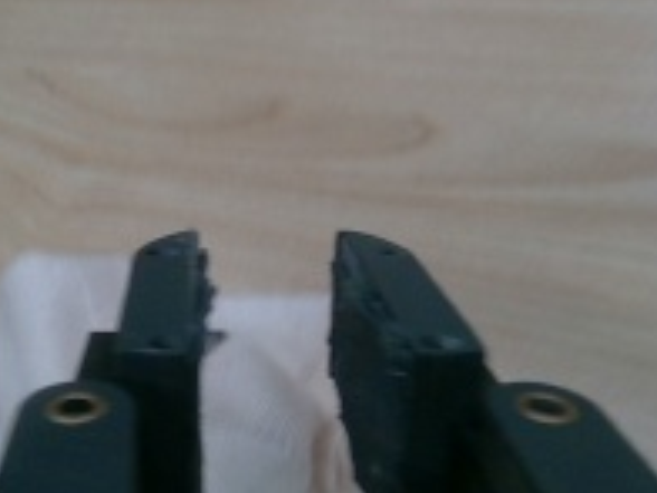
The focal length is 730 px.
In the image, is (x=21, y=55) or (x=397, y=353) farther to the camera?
(x=21, y=55)

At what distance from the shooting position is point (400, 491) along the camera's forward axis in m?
0.078

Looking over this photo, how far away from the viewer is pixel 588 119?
174 millimetres

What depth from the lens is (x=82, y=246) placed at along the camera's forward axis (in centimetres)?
18.3

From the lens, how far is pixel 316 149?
186mm

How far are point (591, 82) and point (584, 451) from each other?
131 millimetres

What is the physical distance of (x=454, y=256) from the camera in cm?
16.0

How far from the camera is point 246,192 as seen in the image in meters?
0.182

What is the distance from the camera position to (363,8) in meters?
0.215

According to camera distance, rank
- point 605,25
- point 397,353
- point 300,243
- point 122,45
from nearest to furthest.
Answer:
point 397,353 < point 300,243 < point 605,25 < point 122,45

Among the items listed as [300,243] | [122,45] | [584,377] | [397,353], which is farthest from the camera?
[122,45]

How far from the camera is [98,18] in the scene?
0.244 metres

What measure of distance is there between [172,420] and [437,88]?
0.449 feet

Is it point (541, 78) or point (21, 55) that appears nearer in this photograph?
point (541, 78)

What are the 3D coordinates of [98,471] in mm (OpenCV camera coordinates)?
(-19, 19, 58)

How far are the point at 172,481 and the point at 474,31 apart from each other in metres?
0.158

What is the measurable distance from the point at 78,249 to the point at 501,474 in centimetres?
14.1

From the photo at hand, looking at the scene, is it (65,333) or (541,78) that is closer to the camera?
(65,333)

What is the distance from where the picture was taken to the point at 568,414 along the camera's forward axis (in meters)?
0.073

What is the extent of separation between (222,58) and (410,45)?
0.055 metres

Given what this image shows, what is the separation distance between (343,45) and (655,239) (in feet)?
0.317

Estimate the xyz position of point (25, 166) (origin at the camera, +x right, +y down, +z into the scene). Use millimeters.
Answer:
(-91, -24, 208)

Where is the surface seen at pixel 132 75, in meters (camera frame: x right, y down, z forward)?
(-0.061, -0.053, 0.221)
